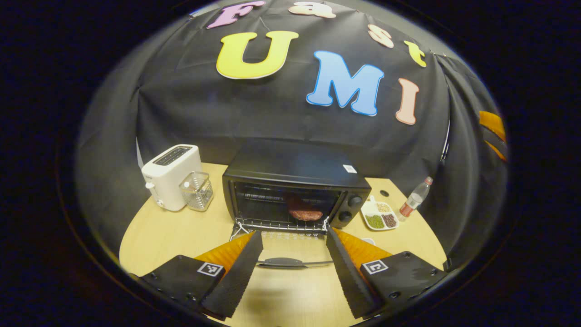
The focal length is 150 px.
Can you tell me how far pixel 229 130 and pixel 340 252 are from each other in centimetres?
62.0

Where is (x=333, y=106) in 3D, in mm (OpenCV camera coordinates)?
(176, -285, 533)

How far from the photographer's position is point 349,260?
0.254 feet

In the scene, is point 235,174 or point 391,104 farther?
point 391,104

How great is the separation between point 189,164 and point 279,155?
0.306m

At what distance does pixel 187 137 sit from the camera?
22.50 inches

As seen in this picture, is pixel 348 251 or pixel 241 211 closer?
pixel 348 251

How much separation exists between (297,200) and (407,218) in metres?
0.500

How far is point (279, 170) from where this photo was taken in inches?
12.80

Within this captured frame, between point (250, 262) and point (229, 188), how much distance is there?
23.4cm

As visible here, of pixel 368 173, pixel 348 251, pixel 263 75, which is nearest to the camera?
pixel 348 251

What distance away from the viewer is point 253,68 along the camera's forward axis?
42.3 centimetres

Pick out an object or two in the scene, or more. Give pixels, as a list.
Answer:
- table (159, 231)
- electric oven (295, 190)

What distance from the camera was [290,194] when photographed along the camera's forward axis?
43.4cm

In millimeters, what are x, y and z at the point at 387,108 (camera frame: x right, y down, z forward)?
(461, -316, 524)

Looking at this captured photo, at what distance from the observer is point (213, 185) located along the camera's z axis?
0.529 m

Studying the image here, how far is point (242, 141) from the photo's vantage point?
60.4cm

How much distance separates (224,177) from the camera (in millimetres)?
281
